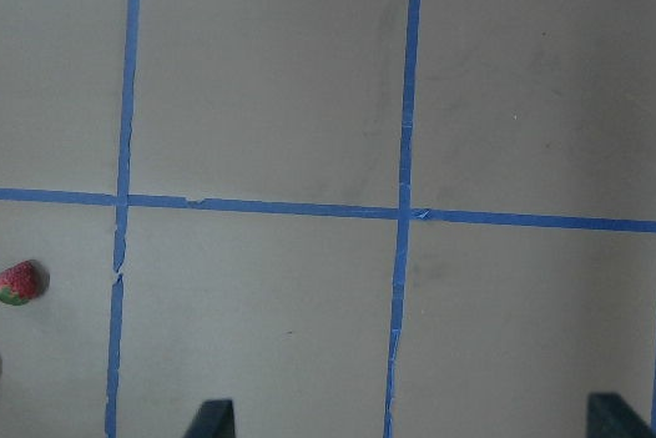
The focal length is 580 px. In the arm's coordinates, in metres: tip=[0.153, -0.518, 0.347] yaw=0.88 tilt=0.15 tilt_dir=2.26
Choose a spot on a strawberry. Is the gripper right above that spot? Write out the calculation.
Strawberry: at (16, 286)
Going straight down, the gripper lands at: (371, 286)
Offset right in the image ≈ -0.291 m
Offset up in the image ≈ 0.010 m
Image right, in the arm's axes = (cos(yaw), sin(yaw)) = (cos(0.88), sin(0.88)) = (0.637, 0.771)
Image up, in the arm's axes = (-sin(yaw), cos(yaw)) = (-0.771, 0.637)
Move = offset right × image right + offset up × image up = -0.291 × (0.637, 0.771) + 0.010 × (-0.771, 0.637) = (-0.193, -0.218) m
Target = tip + move = (0.153, -0.518) + (-0.193, -0.218) = (-0.040, -0.736) m
Length of the move = √((-0.193)² + (-0.218)²) = 0.291 m
Lined up (within 0.02 m)? 0.291 ≥ 0.02, so no
